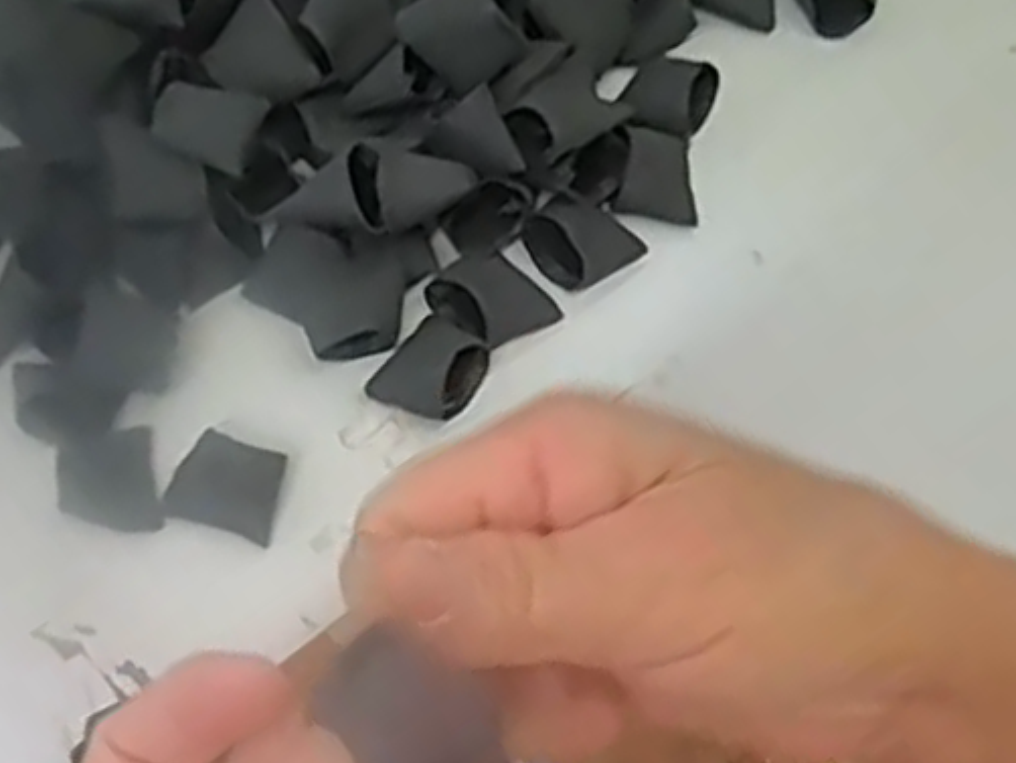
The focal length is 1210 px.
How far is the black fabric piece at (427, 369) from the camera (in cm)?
45.9
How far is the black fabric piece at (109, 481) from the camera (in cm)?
44.9
